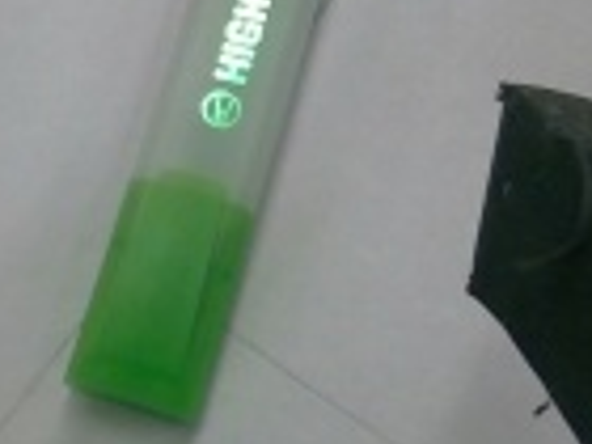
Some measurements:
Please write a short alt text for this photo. Close-up of a green-ended highlighter on a pale surface, with a dark angular object at the right edge.
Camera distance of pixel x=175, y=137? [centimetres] 16.9 cm
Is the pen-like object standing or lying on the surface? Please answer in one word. Lying
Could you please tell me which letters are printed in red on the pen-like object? The visible letters, "HIGH", are not red but look white with a pale green tint.
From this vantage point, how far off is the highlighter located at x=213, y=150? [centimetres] 16.9 cm
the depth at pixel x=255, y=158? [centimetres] 17.4 cm
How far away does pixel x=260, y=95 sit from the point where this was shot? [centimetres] 17.6 cm
